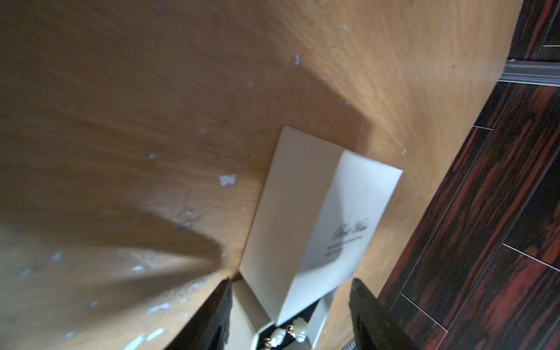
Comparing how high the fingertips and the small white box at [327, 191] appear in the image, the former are lower.
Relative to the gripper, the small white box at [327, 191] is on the right.
